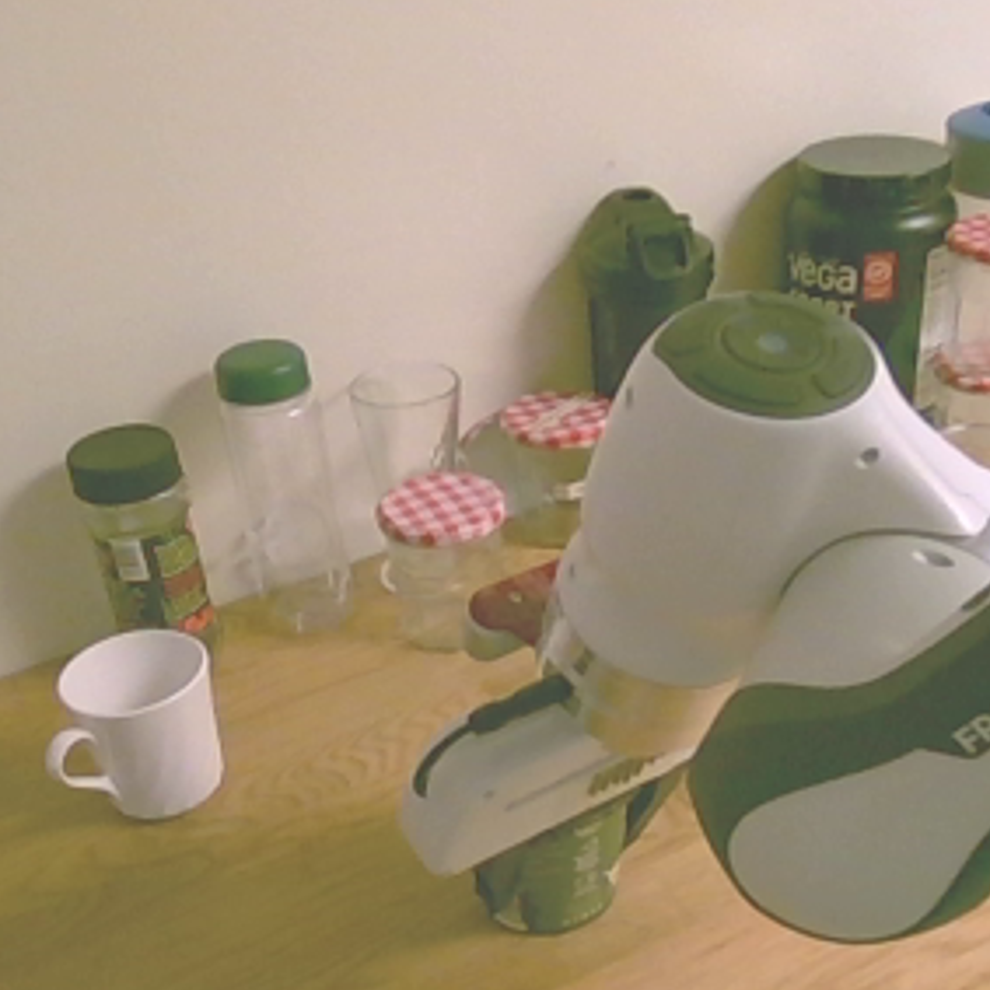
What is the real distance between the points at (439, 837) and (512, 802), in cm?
3.4
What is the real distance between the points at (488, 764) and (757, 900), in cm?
14.2
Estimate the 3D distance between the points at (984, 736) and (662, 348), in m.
0.17
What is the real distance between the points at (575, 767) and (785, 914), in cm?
16.7
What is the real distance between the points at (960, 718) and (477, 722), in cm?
21.2
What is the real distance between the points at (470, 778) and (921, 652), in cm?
21.5
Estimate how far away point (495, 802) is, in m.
0.55
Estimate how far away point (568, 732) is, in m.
0.55
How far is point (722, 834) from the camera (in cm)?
42.6
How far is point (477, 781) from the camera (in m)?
0.54
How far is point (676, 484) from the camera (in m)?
0.45
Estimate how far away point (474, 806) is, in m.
0.55
